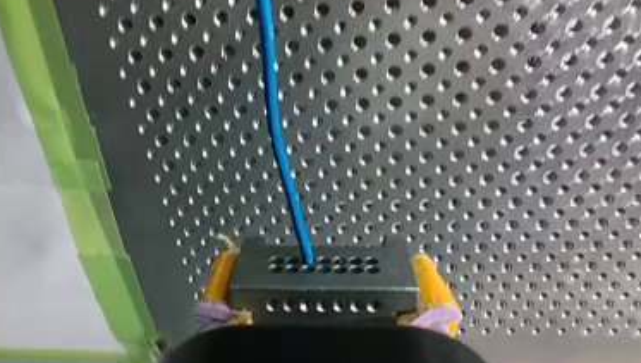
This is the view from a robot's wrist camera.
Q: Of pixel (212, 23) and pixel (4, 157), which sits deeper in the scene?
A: pixel (4, 157)
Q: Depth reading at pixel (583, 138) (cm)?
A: 32.8 centimetres
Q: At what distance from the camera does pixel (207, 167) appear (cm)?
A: 36.6 centimetres
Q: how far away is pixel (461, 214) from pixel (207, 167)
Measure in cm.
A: 18.3 centimetres
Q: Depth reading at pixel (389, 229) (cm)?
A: 38.0 centimetres
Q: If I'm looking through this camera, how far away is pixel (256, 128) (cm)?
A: 34.6 centimetres
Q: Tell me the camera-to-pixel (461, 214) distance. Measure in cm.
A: 36.6 centimetres
